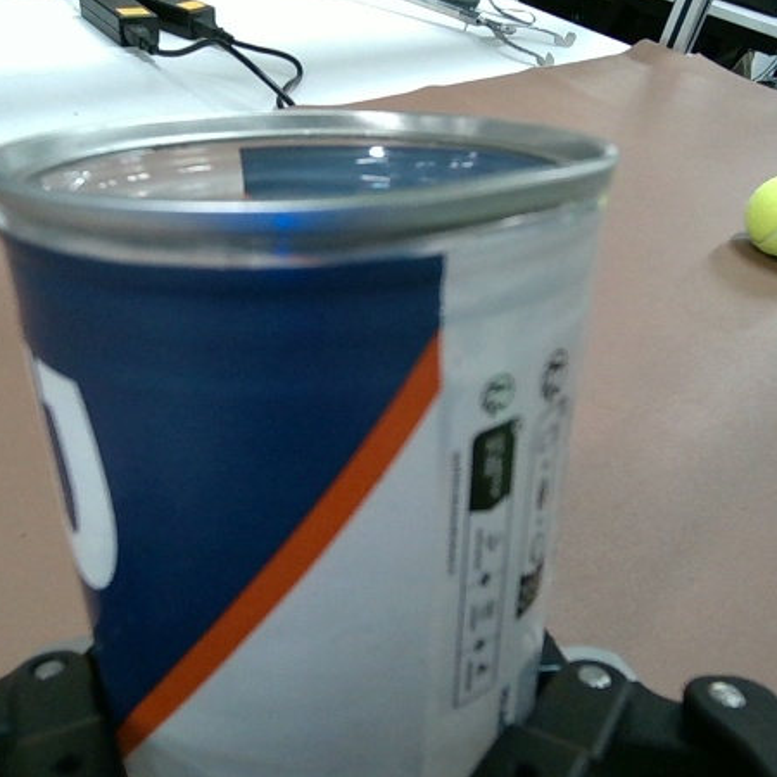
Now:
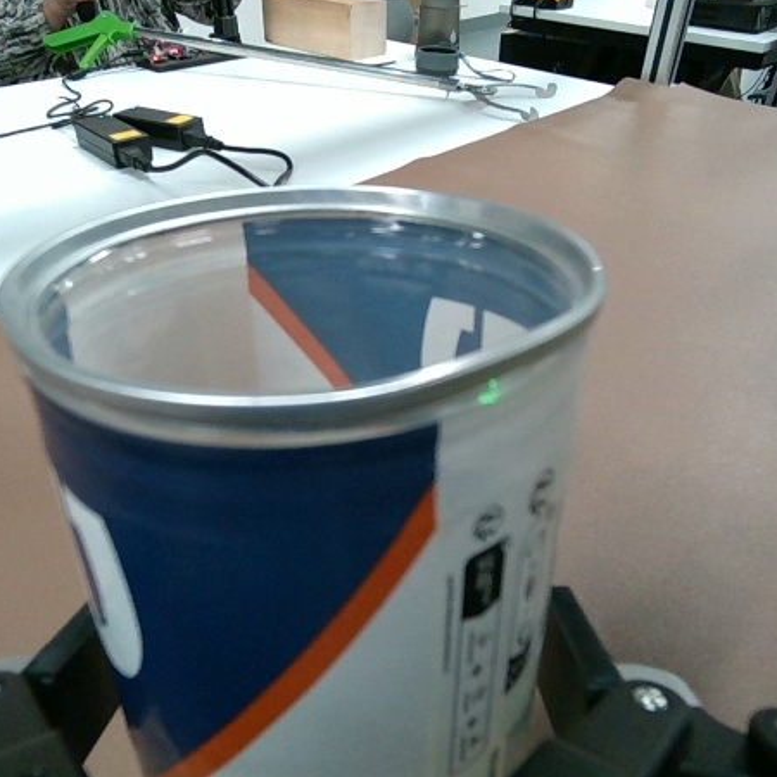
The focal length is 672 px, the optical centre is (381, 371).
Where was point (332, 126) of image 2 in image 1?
[346, 40]
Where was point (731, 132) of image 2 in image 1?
[738, 110]
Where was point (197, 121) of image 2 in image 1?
[209, 10]
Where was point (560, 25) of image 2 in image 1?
out of view
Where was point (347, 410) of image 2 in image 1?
moved
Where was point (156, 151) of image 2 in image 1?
[163, 34]
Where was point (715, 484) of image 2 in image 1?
[674, 428]
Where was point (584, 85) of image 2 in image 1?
[602, 40]
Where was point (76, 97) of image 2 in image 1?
out of view
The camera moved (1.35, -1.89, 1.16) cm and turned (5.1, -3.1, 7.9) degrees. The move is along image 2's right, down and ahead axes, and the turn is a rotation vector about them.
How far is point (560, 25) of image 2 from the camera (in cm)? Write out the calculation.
Same point in image 1: out of view, so can't triangulate
Depth by eye ≈ 175.3 cm
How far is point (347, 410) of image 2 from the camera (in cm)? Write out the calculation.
Same point in image 1: it moved, so can't triangulate
Depth by eye ≈ 8.7 cm
